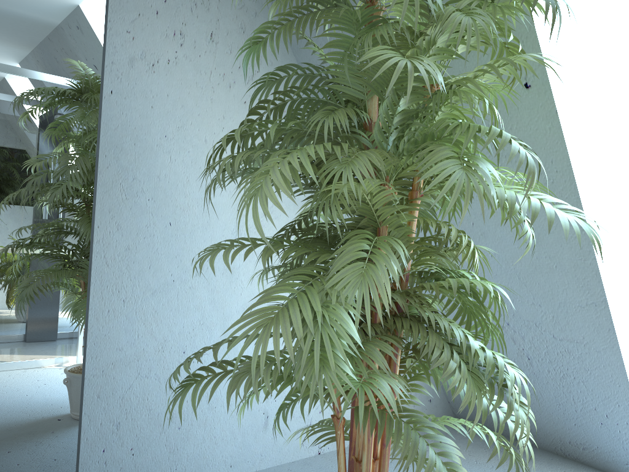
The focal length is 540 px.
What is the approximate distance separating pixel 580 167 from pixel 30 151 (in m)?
1.89

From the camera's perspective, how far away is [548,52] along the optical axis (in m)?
1.74

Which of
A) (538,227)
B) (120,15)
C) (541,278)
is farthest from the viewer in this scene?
(541,278)

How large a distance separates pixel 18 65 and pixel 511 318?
222 centimetres

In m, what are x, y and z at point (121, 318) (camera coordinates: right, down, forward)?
(-0.72, 0.31, 2.03)

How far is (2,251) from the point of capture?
1789 mm

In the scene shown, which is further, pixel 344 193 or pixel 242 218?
pixel 242 218

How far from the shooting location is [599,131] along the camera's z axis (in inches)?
78.4

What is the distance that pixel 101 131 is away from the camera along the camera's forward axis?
196cm

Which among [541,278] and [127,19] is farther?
[541,278]

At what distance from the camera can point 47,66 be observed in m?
1.85

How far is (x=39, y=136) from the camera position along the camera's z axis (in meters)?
1.85

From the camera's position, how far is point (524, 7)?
167 cm

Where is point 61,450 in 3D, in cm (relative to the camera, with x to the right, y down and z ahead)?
(-89, 76, 193)

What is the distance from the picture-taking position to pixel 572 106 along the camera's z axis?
186 cm

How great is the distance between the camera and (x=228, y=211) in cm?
230

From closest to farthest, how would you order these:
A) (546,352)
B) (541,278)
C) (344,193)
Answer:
1. (344,193)
2. (541,278)
3. (546,352)

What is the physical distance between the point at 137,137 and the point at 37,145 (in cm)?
35

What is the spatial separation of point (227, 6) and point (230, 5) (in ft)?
0.05

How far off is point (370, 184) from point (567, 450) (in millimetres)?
2381

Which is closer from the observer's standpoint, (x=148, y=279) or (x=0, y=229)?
(x=0, y=229)

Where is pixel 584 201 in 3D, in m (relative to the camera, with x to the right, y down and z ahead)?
(0.96, -0.12, 1.94)

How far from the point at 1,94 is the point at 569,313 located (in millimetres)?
2266
